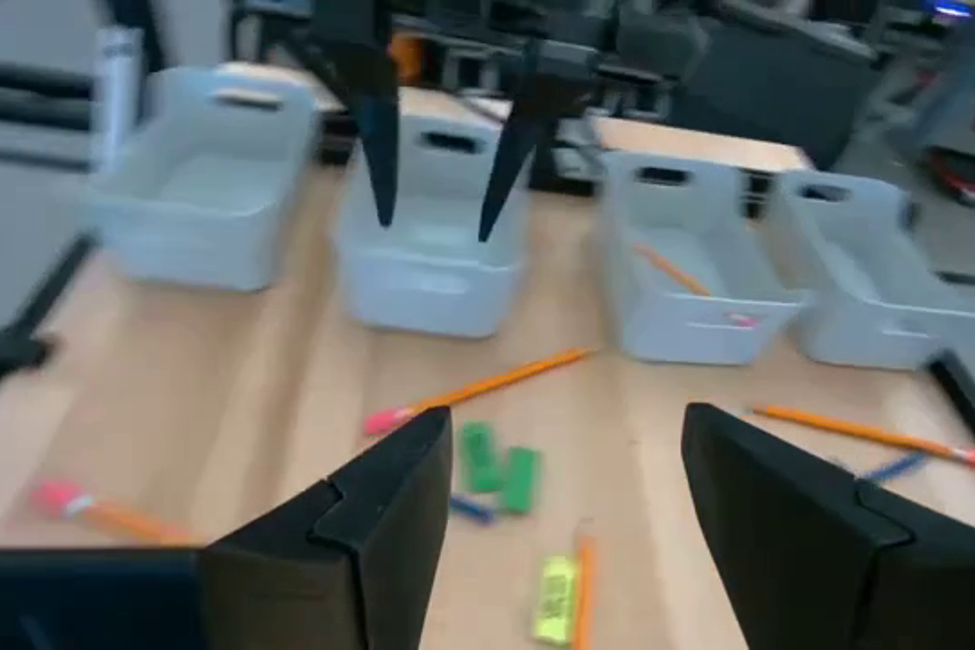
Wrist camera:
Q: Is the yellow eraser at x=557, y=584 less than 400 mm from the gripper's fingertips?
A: Yes
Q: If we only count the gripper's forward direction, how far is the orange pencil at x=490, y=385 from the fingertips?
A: Approx. 291 mm
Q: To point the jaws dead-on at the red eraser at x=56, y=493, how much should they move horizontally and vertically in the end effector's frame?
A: Left 263 mm and down 144 mm
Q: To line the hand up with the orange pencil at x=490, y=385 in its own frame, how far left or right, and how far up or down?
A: Left 26 mm and down 134 mm
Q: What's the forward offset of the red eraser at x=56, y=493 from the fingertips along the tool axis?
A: Approx. 172 mm
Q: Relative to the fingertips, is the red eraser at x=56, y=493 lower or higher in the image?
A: Lower
